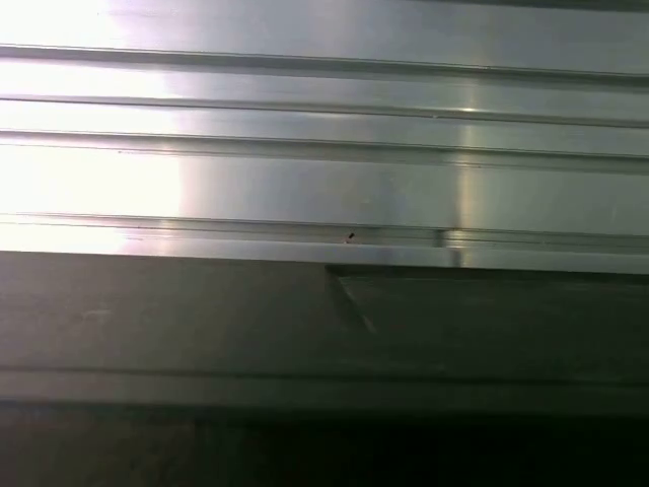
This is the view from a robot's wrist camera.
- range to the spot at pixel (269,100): 195 mm.
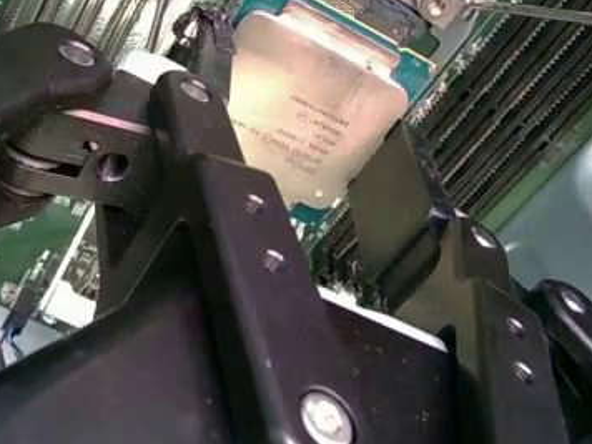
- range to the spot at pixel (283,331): 72 mm.
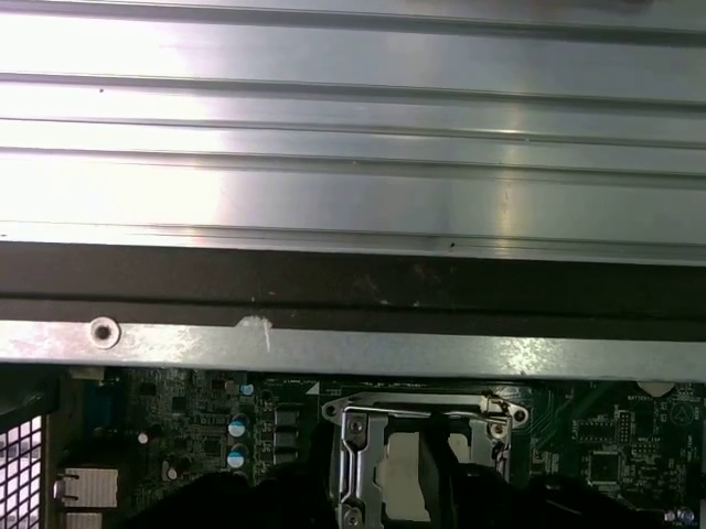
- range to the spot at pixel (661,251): 242 mm.
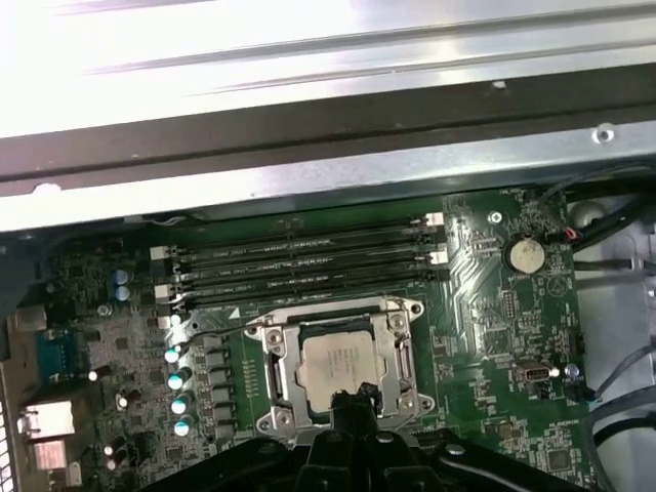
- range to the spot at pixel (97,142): 81 mm.
